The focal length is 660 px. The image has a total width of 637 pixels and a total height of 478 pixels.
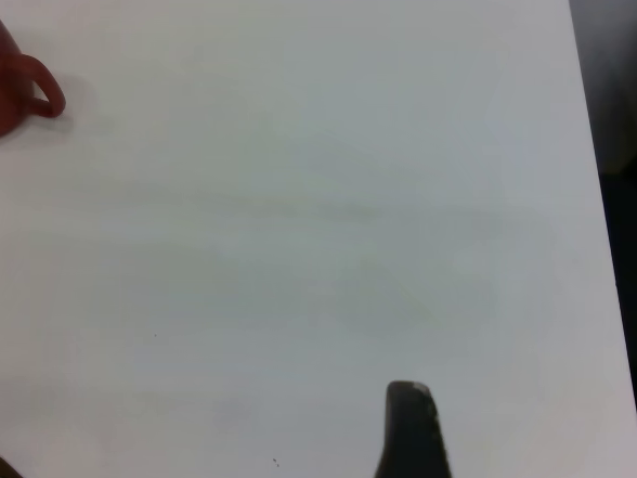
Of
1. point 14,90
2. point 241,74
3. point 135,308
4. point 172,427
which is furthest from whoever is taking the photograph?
point 241,74

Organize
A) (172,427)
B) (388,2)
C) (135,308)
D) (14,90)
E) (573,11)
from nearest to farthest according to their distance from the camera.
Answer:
(172,427)
(135,308)
(14,90)
(388,2)
(573,11)

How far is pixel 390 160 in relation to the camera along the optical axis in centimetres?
57.0

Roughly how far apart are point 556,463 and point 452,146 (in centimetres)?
26.9

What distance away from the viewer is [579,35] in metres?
0.930

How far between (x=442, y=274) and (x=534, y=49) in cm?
26.8

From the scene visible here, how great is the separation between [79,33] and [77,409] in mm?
360

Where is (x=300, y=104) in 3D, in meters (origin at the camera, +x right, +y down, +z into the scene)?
(-0.016, -0.121, 0.595)

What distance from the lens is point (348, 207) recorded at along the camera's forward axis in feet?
1.787

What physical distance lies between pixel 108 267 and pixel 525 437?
32.8 centimetres

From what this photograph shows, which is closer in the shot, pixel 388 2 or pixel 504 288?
pixel 504 288

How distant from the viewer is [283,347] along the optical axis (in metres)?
0.482

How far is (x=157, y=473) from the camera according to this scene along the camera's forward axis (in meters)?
0.434

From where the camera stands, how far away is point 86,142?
0.561 m

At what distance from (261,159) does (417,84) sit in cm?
16.7

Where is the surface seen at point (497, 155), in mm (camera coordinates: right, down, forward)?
(155, -72, 579)

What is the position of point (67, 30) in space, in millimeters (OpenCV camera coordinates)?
(-236, -196, 623)

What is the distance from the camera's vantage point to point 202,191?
0.544m

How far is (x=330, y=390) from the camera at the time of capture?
0.468 meters

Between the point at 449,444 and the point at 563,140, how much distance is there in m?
0.294

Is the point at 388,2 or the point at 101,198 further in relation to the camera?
the point at 388,2

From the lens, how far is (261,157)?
564 millimetres

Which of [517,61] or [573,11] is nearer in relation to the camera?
[517,61]
